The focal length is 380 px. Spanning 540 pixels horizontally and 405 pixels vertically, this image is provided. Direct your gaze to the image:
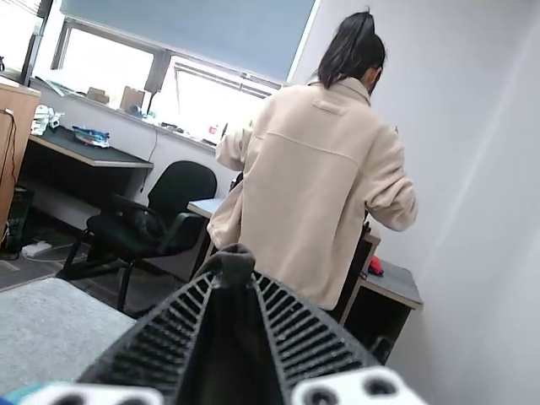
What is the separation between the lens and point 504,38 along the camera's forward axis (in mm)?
1805

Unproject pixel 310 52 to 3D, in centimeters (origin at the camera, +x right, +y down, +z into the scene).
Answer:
(27.3, -80.8, 212.8)

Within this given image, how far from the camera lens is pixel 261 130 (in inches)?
45.34

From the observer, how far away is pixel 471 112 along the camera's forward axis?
1.855 m

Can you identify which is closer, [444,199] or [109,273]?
[444,199]

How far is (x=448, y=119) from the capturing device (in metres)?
1.883

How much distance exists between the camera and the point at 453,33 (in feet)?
6.134

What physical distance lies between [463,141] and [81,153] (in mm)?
1931

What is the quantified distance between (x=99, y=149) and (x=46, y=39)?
3.043ft

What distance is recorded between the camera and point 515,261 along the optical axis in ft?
4.967

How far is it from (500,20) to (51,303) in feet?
7.033

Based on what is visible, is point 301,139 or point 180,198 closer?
point 301,139

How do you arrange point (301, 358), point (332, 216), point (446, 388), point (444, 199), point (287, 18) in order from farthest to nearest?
point (287, 18) > point (444, 199) > point (446, 388) > point (332, 216) > point (301, 358)

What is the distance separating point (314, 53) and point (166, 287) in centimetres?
162.4

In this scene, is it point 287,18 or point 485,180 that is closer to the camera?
point 485,180

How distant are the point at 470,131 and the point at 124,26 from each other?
2115 mm

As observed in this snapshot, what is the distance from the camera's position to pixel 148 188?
2448 millimetres

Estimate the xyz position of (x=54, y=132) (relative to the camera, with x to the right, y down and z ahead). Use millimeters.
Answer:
(-1223, -395, 2284)

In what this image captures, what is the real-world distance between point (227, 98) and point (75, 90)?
41.78 inches

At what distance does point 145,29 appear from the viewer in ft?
7.924

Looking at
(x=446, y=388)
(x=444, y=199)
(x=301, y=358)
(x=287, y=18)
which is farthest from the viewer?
(x=287, y=18)

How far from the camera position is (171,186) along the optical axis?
2.329 meters

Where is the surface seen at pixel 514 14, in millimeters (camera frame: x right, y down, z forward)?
(1193, -865, 1792)
